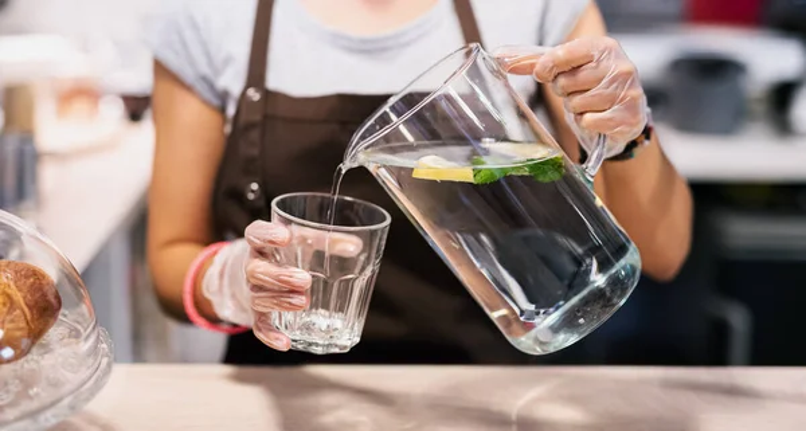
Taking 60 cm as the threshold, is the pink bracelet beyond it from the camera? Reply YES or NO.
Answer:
YES
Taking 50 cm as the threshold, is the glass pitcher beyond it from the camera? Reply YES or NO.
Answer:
YES
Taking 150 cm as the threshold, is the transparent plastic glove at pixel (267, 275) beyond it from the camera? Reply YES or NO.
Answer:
NO
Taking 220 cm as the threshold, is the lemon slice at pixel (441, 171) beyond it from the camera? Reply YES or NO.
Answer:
NO
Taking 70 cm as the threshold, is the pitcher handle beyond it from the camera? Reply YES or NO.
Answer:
YES
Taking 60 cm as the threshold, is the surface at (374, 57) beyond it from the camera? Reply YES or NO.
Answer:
YES
